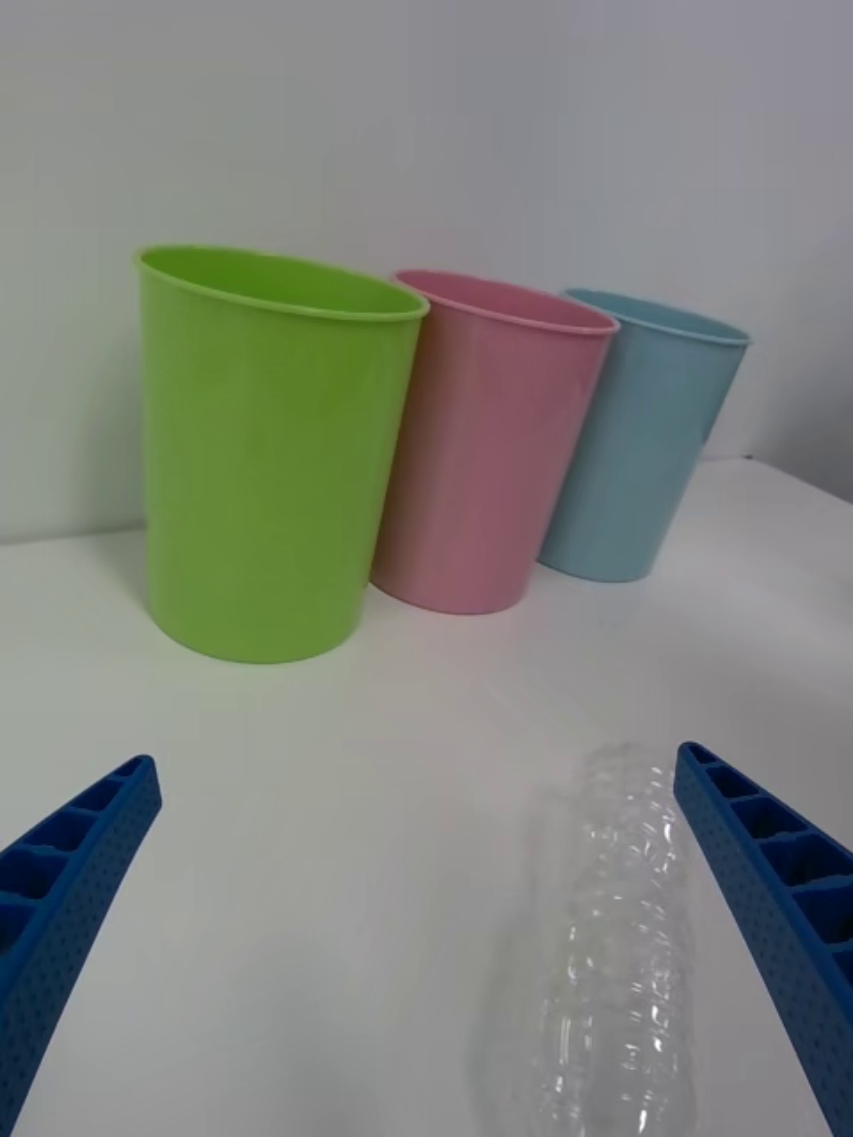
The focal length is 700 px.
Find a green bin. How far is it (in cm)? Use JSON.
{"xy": [267, 452], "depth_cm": 37.4}
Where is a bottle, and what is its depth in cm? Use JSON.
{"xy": [613, 960], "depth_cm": 29.1}
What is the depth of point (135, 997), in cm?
26.5
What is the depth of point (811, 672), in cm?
56.2
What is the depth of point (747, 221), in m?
0.78
